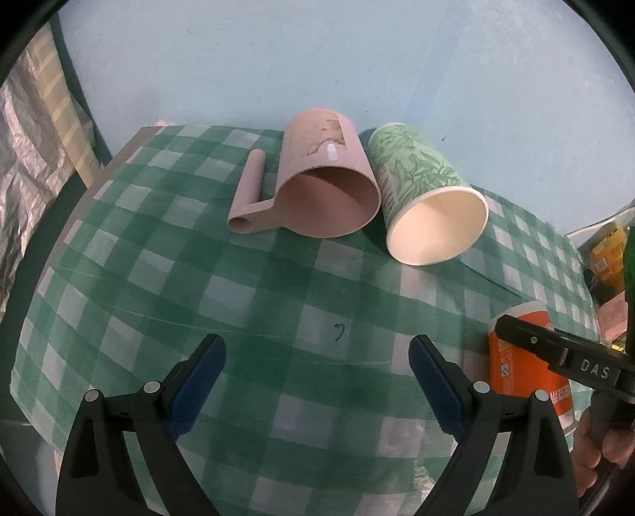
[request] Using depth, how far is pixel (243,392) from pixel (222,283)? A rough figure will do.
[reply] 0.08 meters
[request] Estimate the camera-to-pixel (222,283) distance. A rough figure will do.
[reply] 0.16 meters
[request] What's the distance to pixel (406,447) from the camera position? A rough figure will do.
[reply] 0.13 meters
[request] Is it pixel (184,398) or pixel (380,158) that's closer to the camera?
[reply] Pixel (184,398)
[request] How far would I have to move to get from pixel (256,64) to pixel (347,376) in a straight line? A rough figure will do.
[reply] 0.30 meters
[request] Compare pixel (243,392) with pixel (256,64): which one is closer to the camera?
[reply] Pixel (243,392)
